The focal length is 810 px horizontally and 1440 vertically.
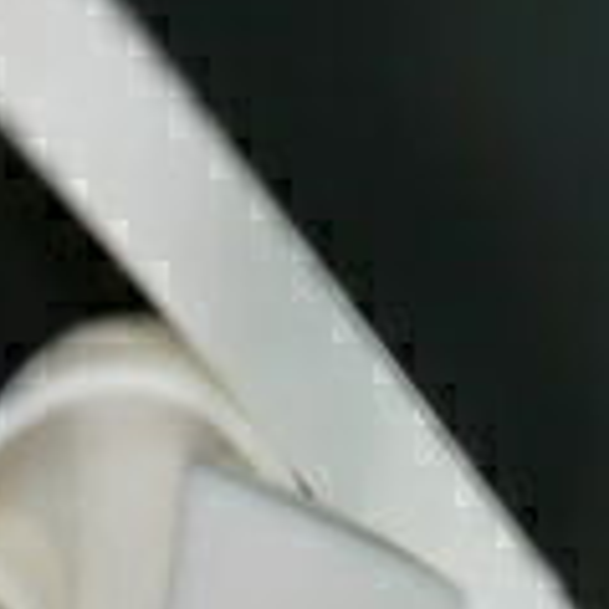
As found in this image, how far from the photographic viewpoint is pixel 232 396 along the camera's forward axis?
0.513ft

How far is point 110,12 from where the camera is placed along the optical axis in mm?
145

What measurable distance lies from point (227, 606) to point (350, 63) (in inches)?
3.98

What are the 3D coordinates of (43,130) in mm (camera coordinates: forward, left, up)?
(147, 47, 18)

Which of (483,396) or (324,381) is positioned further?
(483,396)

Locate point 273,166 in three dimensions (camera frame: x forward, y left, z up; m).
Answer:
(0.180, 0.007, 0.017)

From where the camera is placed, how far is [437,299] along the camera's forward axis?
0.610 ft

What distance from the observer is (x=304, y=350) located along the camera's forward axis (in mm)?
155

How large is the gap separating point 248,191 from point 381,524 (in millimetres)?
45

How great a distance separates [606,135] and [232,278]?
0.296ft

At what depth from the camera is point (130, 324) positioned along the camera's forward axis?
0.171m

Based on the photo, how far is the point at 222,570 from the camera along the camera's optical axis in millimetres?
93

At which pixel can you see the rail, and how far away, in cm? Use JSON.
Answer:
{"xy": [130, 171], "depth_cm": 14.9}

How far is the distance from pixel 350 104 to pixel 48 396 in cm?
7.4

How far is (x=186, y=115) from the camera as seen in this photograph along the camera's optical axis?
148 millimetres

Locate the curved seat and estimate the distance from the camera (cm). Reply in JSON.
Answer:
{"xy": [17, 529], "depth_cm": 17.0}

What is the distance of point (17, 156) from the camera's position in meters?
0.176

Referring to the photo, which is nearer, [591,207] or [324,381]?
[324,381]

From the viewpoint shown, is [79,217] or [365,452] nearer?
[365,452]
